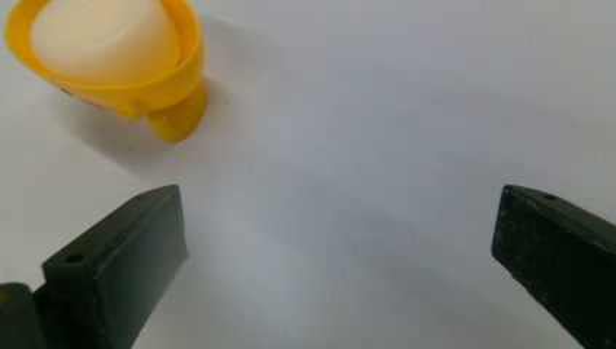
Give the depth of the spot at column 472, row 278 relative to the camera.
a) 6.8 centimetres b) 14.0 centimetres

b) 14.0 centimetres

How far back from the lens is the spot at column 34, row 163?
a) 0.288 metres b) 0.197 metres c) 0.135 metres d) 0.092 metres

b) 0.197 metres

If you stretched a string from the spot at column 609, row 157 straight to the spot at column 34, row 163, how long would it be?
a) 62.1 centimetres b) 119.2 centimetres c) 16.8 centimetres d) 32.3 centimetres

d) 32.3 centimetres

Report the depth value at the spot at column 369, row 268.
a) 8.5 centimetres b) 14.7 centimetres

b) 14.7 centimetres

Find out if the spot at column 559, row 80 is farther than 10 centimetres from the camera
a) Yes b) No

a) Yes

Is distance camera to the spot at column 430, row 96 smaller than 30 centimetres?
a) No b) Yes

b) Yes

